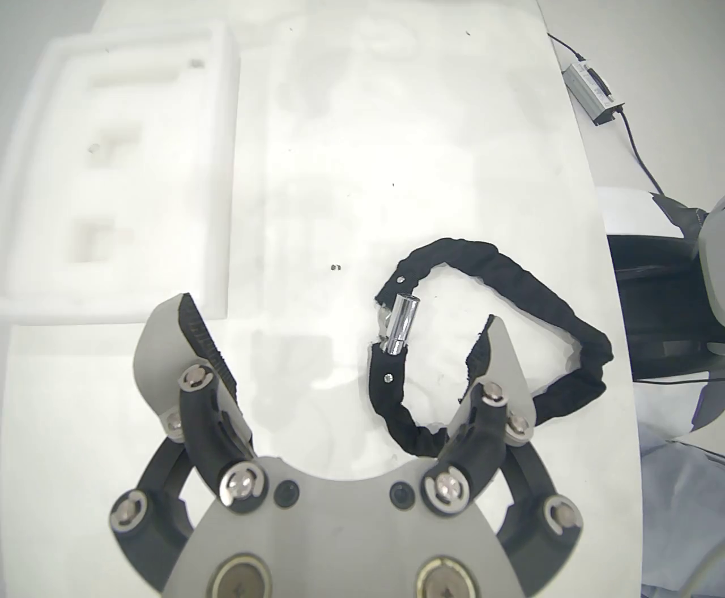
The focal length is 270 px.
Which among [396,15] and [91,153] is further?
[396,15]

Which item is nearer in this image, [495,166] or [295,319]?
[295,319]

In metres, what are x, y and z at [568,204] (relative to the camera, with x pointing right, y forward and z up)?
(0.239, 0.279, 0.107)

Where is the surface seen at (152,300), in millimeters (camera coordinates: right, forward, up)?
(-148, 201, 2)

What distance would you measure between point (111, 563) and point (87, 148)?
365mm

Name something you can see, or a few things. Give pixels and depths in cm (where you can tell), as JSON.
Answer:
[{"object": "black fabric-sleeved chain", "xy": [510, 288]}, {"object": "grey box", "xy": [591, 94], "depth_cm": 100.5}, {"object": "silver lock cylinder", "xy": [400, 324], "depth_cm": 21.0}]

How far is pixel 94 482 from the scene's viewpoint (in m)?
0.209

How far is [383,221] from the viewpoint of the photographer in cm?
26.5

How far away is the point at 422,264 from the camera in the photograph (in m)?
0.235

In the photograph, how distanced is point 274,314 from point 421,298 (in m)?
0.135

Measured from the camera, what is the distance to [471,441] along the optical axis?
72mm

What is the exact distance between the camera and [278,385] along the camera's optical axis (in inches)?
9.12

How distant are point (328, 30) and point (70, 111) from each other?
29.3cm

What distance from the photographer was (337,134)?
0.280 m

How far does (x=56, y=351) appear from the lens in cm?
22.6

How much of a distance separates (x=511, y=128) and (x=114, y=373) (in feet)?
1.546

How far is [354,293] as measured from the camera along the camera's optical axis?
9.84 inches

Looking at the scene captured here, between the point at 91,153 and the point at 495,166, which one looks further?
the point at 495,166
